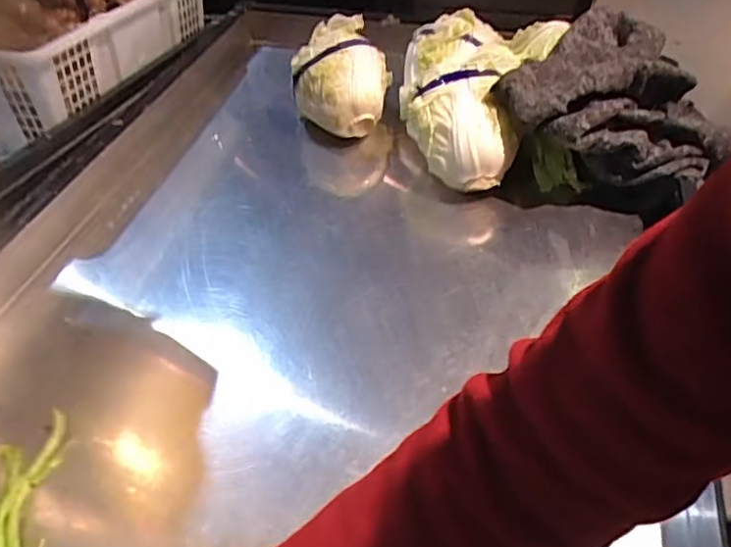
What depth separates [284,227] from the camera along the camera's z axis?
81.2 cm

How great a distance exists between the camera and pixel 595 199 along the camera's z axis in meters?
0.85

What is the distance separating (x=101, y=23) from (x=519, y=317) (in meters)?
0.67

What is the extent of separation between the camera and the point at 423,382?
24.98 inches

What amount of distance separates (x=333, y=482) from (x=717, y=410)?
39.2 centimetres

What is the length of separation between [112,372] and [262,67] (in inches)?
28.79

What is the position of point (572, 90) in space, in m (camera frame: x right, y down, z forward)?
(0.258, -0.228, 0.752)

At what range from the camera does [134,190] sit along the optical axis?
0.91 metres

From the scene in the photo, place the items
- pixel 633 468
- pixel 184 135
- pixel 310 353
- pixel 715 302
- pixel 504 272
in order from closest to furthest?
pixel 715 302 < pixel 633 468 < pixel 310 353 < pixel 504 272 < pixel 184 135

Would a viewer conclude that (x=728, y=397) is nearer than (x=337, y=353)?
Yes

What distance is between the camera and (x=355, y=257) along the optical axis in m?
0.78

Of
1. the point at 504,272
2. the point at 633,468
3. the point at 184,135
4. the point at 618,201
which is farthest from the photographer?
the point at 184,135

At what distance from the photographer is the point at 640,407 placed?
237 mm

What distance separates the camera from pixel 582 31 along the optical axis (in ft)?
2.83

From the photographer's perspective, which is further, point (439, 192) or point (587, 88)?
point (439, 192)

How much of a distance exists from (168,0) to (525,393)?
0.96 meters

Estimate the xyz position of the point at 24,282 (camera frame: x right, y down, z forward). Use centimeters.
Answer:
(-43.8, 1.2, 76.6)

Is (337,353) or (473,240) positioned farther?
(473,240)

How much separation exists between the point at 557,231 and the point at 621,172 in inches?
4.39

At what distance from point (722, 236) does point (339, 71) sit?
2.610ft

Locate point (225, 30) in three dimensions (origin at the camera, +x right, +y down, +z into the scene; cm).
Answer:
(-28.6, -49.4, 122.0)

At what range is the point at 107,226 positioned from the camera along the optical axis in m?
0.83

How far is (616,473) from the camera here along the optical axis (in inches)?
10.08
